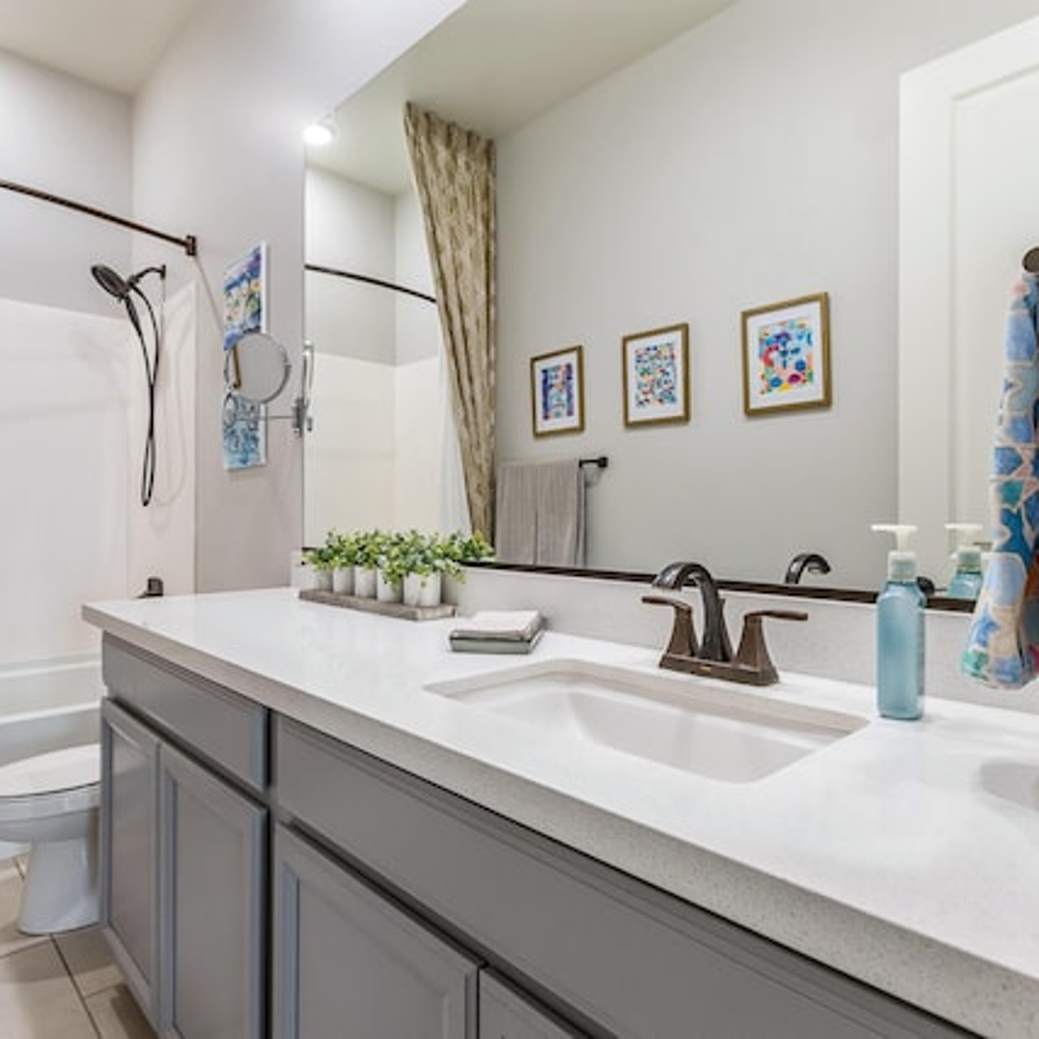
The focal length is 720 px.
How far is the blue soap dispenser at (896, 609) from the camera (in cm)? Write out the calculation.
Endpoints: (898, 522), (902, 721)
True size ≈ 22.3 cm
Size in pixels = √((902 - 898)² + (721 - 522)²) = 199 px
Distance = focal length · true size / size in pixels = 720 · 22.3 / 199 = 80.7 cm
